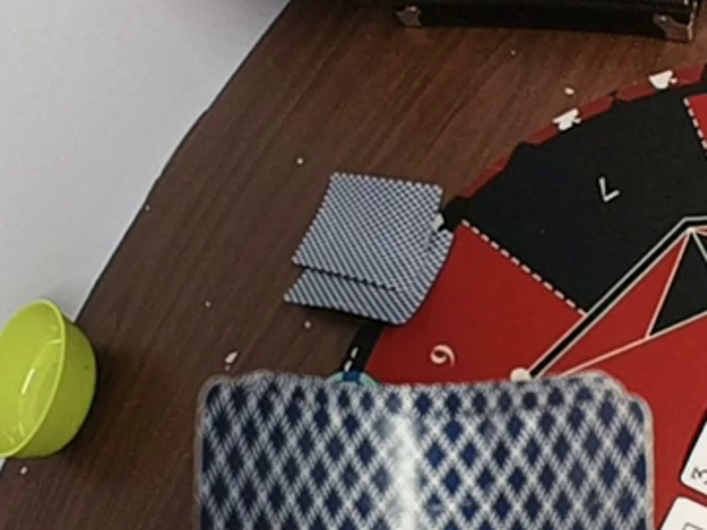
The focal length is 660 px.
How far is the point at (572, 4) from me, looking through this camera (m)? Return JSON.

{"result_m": 0.359}

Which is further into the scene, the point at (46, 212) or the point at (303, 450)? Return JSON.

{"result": "point at (46, 212)"}

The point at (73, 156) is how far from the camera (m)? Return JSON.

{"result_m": 0.465}

